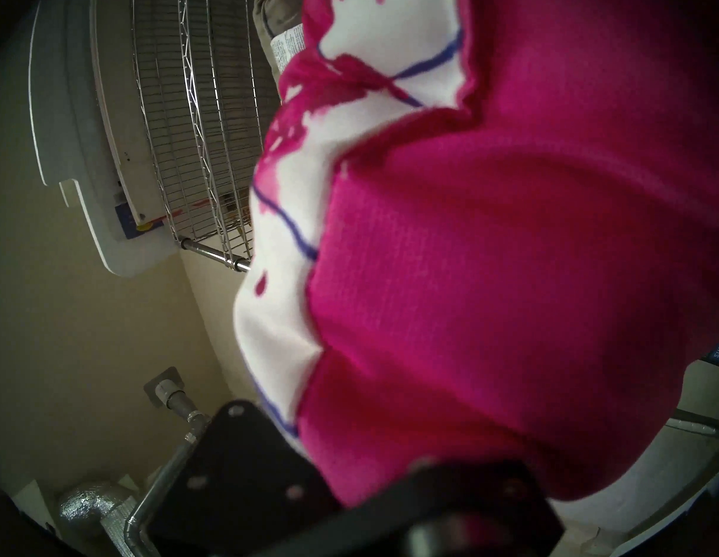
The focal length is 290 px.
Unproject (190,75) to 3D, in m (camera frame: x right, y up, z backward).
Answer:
(-0.291, 0.350, -0.426)

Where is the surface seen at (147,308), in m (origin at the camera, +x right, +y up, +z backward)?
(-1.454, -0.205, -1.809)

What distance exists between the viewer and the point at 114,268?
650 millimetres

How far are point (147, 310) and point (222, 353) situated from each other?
0.70 m

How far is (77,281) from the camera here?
1.39 m

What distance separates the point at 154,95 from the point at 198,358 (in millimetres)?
2186

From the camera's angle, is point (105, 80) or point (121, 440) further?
point (121, 440)

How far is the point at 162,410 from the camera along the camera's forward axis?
2.05 metres

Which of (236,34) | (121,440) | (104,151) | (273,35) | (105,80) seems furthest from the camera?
(121,440)

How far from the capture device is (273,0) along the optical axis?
0.31 metres

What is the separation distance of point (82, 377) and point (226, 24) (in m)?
2.12

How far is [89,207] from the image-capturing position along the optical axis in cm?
56.3

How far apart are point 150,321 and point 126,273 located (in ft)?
4.84

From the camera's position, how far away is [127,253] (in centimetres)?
67.0

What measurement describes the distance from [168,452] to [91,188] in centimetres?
254.8

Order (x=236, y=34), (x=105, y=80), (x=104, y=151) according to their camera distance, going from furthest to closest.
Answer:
(x=236, y=34)
(x=104, y=151)
(x=105, y=80)

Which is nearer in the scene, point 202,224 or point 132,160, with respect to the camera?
point 132,160

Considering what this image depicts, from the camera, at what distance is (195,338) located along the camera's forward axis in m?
2.20

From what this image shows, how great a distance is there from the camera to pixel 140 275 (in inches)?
67.77

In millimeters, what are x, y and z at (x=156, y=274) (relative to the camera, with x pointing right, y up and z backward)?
(-1378, 26, -1815)

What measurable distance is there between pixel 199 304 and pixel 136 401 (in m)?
0.86

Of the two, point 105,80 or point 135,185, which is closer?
point 105,80

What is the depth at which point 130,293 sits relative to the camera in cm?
169.0
